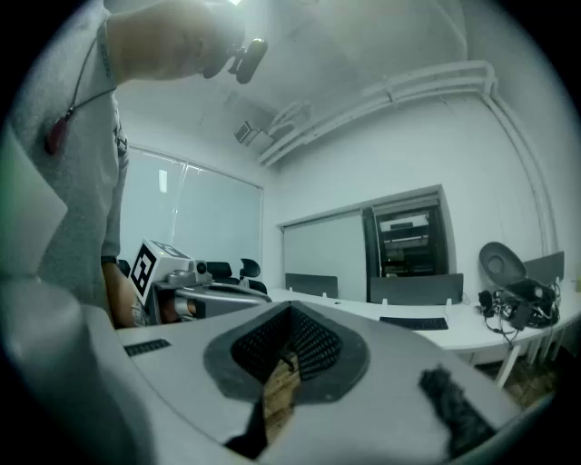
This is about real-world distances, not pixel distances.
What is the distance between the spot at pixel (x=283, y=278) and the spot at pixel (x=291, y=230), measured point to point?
That's roughly 0.80 metres.
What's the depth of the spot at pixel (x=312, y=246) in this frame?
Depth: 1.87 metres.
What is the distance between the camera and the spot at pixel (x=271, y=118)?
2.20 metres, roughly.
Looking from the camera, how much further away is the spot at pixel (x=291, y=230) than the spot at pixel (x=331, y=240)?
0.49 metres behind.
